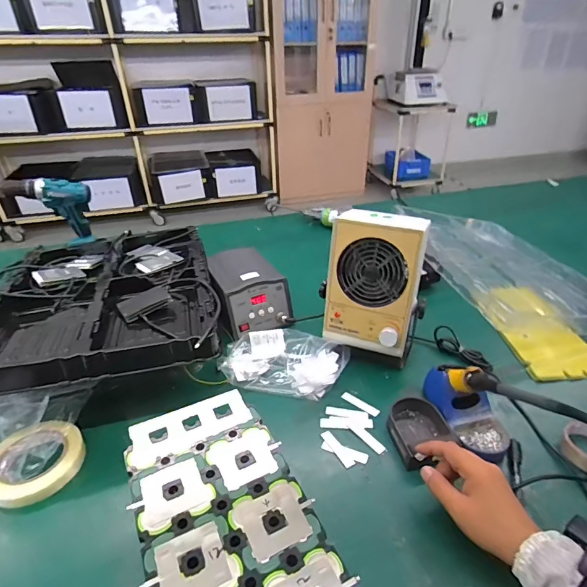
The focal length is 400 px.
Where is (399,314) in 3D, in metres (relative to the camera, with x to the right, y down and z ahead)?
(0.168, 0.034, 0.627)

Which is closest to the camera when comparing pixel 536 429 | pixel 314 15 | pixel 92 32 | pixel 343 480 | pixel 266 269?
pixel 343 480

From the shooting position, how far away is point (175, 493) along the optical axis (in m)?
0.357

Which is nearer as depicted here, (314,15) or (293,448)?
(293,448)

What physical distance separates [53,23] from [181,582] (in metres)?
2.740

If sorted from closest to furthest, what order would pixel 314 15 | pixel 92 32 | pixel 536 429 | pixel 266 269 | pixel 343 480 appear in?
pixel 343 480
pixel 536 429
pixel 266 269
pixel 92 32
pixel 314 15

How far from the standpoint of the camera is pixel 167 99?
2.506m

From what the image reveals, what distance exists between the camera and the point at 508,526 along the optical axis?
0.398 m

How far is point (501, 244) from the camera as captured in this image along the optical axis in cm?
105.2

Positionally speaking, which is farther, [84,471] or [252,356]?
[252,356]

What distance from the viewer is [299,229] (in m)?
1.201

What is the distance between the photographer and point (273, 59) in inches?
96.63

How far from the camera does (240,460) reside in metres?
0.385

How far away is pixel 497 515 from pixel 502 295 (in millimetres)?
527

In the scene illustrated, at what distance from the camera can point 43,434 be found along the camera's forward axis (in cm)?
56.3

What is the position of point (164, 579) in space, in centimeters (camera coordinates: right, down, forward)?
(-9.7, 21.7, 29.8)

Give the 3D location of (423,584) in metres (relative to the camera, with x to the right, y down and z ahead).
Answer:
(0.136, 0.305, 0.408)

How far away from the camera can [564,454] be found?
53.1 centimetres

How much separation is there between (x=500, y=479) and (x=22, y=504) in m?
0.566

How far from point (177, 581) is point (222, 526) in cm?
4.9

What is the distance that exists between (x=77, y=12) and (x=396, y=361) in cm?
251.7

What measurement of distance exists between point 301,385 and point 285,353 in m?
0.074

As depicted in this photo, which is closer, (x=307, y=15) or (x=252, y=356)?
(x=252, y=356)
